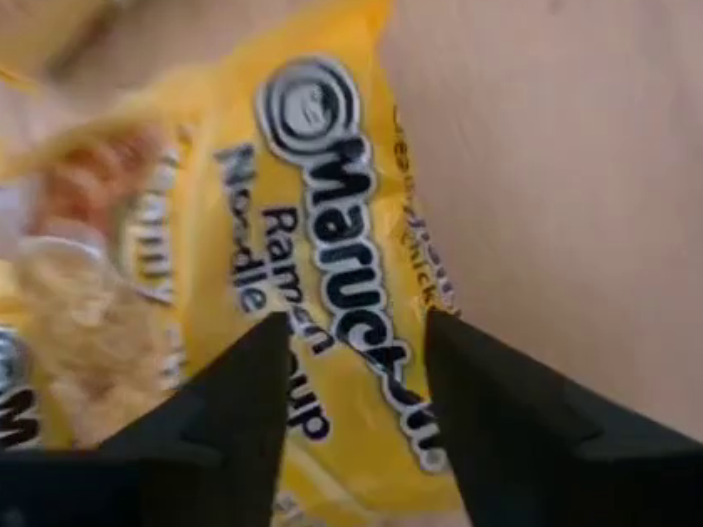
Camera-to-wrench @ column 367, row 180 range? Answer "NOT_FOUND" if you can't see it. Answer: NOT_FOUND
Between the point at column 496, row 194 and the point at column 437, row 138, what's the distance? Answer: about 2.3 cm
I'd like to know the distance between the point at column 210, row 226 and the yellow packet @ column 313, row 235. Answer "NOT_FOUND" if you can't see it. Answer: about 2.3 cm
